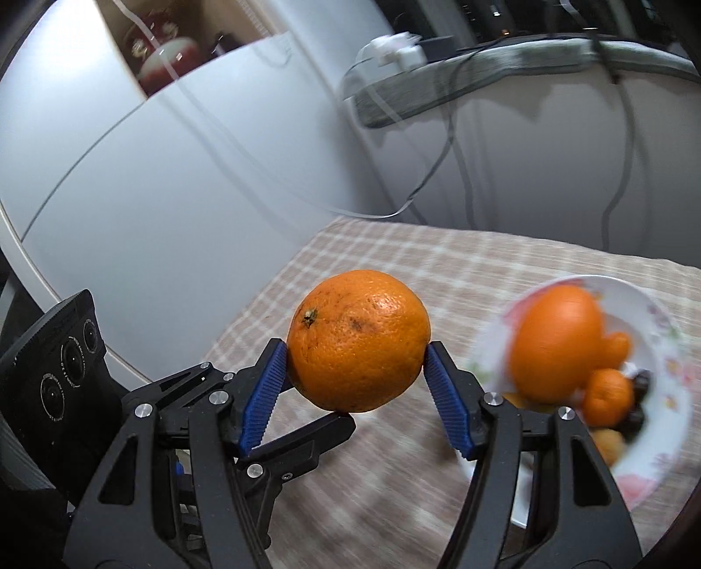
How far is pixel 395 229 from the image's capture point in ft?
1.278

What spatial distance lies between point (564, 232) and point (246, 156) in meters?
0.554

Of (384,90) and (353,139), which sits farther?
(353,139)

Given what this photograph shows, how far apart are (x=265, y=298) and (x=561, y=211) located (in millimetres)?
514

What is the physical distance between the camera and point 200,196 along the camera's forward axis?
1.224 feet

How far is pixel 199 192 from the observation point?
37.0 cm

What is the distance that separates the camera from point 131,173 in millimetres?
286

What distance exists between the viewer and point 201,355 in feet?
1.396

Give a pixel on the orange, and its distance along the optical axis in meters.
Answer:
[358, 340], 0.100 meters

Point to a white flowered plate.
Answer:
(670, 416)

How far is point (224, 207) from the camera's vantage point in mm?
404

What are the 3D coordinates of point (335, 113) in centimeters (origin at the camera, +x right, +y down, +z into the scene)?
(-3.6, -33.9, 48.4)

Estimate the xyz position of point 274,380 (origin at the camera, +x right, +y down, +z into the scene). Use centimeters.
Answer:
(-3.1, 4.1, 9.9)

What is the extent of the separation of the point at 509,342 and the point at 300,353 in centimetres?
12.2

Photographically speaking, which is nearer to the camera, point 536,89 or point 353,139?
point 536,89

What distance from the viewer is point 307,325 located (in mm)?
111

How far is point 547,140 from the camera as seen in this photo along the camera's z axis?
266 millimetres

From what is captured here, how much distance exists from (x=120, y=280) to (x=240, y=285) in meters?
0.221

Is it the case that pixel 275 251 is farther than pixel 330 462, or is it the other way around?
pixel 275 251
